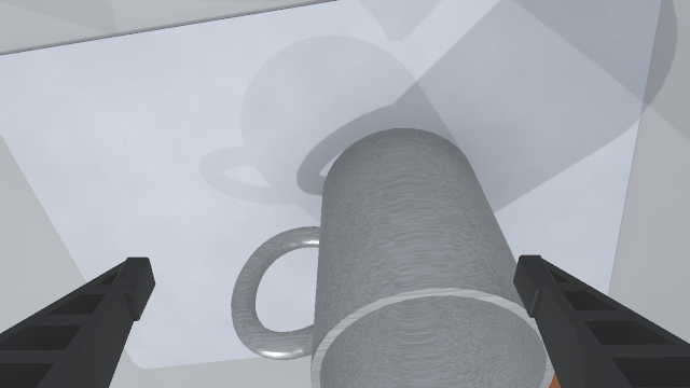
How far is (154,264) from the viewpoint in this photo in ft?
0.910

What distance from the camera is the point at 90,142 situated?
0.237m

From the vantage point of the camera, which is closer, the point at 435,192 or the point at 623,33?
the point at 435,192

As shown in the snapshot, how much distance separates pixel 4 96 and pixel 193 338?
0.173 meters

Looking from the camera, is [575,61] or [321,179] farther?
[321,179]

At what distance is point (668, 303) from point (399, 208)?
22.5cm

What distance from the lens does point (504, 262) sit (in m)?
0.162

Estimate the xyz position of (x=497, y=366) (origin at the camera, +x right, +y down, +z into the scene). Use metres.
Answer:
(0.059, 0.067, 0.189)

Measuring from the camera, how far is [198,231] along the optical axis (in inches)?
10.44

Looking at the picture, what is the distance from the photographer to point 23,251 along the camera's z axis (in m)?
0.275

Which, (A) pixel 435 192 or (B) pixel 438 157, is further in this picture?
(B) pixel 438 157

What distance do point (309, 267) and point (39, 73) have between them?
16.4cm

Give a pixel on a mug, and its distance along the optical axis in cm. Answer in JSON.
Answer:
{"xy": [395, 251], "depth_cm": 15.6}

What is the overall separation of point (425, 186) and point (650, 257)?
6.90 inches

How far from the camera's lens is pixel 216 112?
8.99 inches

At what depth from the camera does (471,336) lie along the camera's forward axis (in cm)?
20.9

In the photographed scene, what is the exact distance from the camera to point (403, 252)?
0.155m

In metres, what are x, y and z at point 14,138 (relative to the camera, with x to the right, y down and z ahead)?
(-0.160, -0.027, 0.235)
